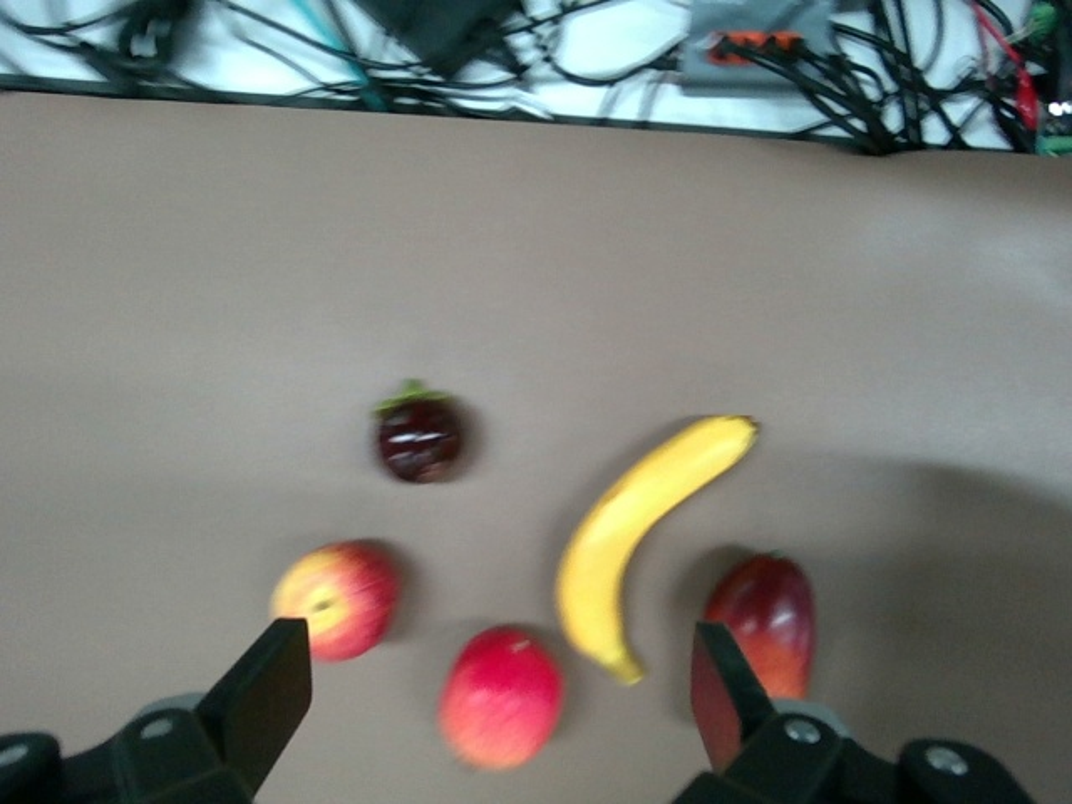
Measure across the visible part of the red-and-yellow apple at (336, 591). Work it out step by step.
Actual size ≈ 7.1 cm
Edges: (303, 556), (381, 637)
Apparent size = √((381 − 303)² + (637 − 556)²) = 112 px
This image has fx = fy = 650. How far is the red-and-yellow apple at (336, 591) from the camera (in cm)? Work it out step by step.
Distance from the camera = focal length × actual size / apparent size = 650 × 7.1 / 112 = 41.2 cm
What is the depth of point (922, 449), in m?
0.429
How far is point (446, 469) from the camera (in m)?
0.457
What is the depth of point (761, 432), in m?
0.439
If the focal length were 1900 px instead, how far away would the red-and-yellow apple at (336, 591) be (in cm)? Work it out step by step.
Distance from the camera = focal length × actual size / apparent size = 1900 × 7.1 / 112 = 120.4 cm
